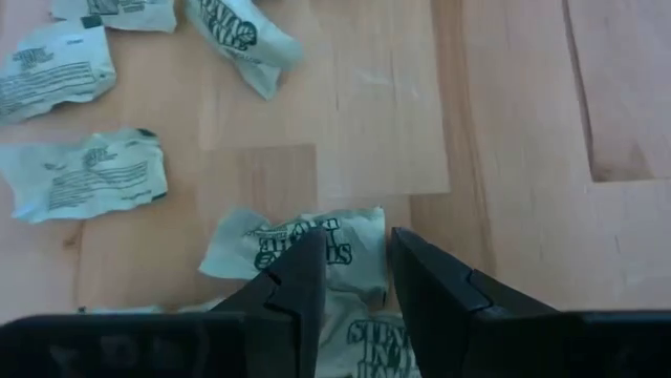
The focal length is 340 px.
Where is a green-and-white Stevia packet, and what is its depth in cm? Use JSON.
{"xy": [57, 71], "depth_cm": 12.4}
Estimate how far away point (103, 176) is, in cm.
12.0
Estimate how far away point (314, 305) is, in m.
0.074
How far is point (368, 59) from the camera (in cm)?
11.9
